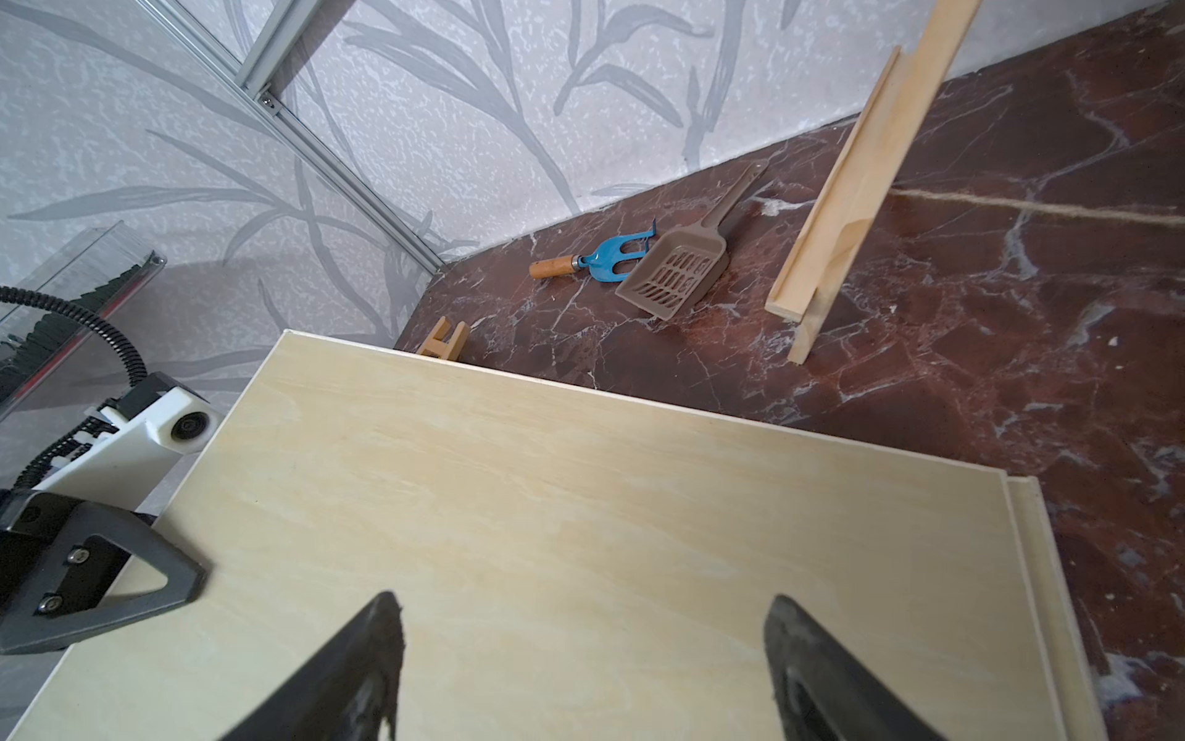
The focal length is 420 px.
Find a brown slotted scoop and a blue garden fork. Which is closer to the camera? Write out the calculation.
Brown slotted scoop: pixel (685, 260), depth ≈ 44.3 cm
Blue garden fork: pixel (598, 263), depth ≈ 52.8 cm
Compare the depths: 44.3 < 52.8
Answer: brown slotted scoop
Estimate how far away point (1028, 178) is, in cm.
29.6
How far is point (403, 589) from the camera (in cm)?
21.2
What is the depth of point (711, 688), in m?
0.193
